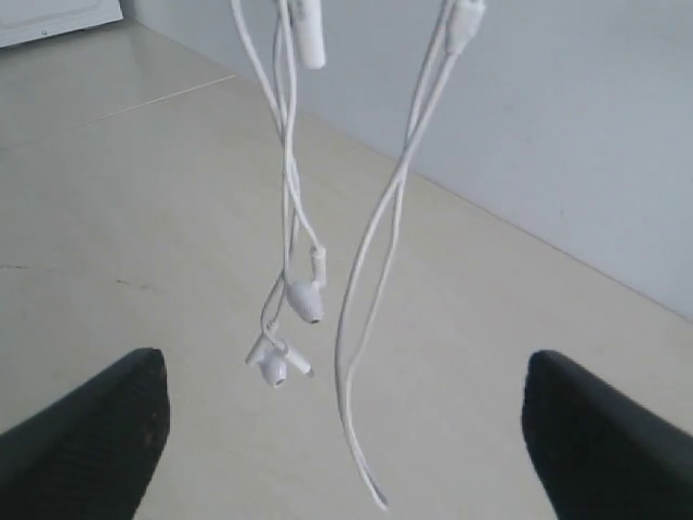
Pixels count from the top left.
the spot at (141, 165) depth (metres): 0.70
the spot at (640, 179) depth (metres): 0.45
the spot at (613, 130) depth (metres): 0.46
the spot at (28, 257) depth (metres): 0.56
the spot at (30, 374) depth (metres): 0.45
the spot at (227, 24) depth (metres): 0.88
